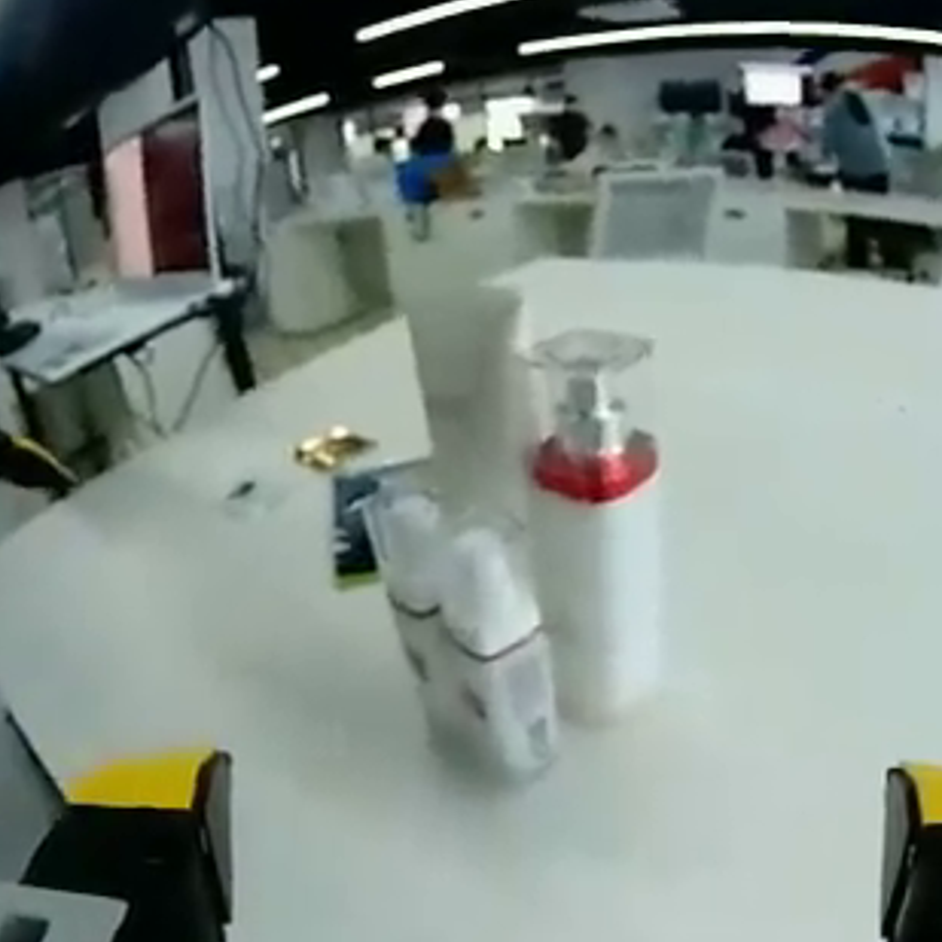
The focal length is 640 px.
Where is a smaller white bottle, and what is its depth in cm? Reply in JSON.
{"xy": [492, 626], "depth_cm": 20.2}
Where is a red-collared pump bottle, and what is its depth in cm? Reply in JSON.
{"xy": [595, 471], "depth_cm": 21.4}
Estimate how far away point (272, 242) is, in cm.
341.5
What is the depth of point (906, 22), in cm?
346.4
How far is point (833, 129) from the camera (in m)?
3.59
